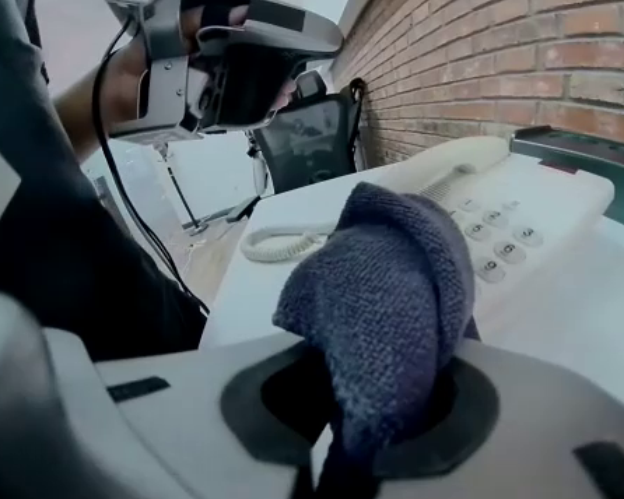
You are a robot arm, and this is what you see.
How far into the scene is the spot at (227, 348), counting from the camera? 8.0 cm.
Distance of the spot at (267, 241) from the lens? 30.4 cm.
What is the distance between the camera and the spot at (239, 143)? 264.2 cm.
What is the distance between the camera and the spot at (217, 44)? 11.6 cm.
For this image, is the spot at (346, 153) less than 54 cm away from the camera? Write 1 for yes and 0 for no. 0
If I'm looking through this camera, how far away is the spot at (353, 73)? 126.0 cm.
